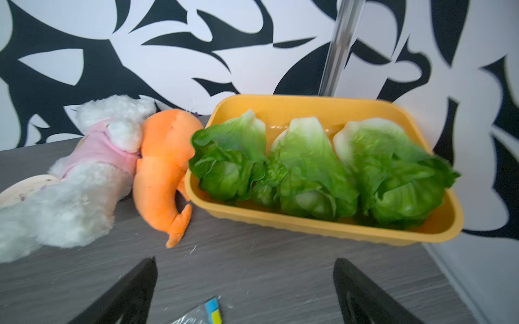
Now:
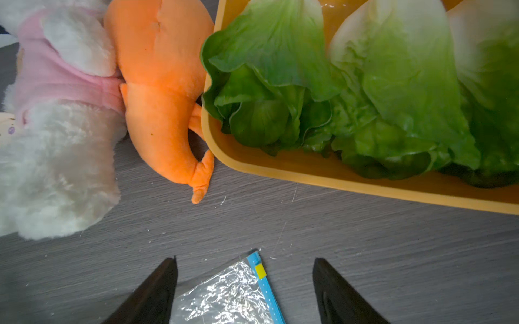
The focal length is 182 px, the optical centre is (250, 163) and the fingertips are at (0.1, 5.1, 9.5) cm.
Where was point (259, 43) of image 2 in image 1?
[221, 134]
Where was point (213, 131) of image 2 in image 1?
[192, 185]
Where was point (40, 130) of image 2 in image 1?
[79, 174]
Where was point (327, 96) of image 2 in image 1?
[257, 159]
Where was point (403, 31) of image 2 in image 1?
[305, 135]
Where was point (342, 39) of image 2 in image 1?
[277, 140]
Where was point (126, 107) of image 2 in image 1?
[137, 172]
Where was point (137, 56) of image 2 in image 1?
[154, 141]
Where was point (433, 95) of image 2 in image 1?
[315, 161]
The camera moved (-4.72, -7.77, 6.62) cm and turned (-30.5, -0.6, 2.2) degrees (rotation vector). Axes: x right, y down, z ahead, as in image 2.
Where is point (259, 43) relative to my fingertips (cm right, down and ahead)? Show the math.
In image 1: (221, 134)
Lens distortion: small
Without the rotation = (221, 134) rotated by (30.5, 0.6, -2.2) degrees = (212, 15)
Shift in x = 212 − 259 = -47 px
Pixels from centre = 212 − 250 = -38 px
Depth = (focal length × move right − pixels from centre × move ahead) ÷ shift = (182 × (-4.72) − (-38) × 6.62) ÷ (-47) = (-859.04 − (-251.56)) ÷ (-47) = -607.48 ÷ (-47) = 12.9 cm
Right of the camera ≈ 0.7 cm
Down from the camera ≈ -8.0 cm
From the fingertips = (right, down, depth) − fingertips = (0.7, -8.0, 12.9) − (0.1, 5.1, 9.5) = (0.6, -13.1, 3.4) cm
If I closed now, would that point be between the fingertips? no
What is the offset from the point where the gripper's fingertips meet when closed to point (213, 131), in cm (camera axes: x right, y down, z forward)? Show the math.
In image 1: (192, 185)
Lens distortion: small, but non-square pixels can throw off triangulation
Estimated depth ≈ 17.6 cm
Right of the camera ≈ -3.5 cm
Down from the camera ≈ -2.9 cm
From the fingertips = (right, down, depth) − fingertips = (-3.5, -2.9, 17.6) − (0.1, 5.1, 9.5) = (-3.6, -8.0, 8.1) cm
If I closed now, would that point be between the fingertips? no
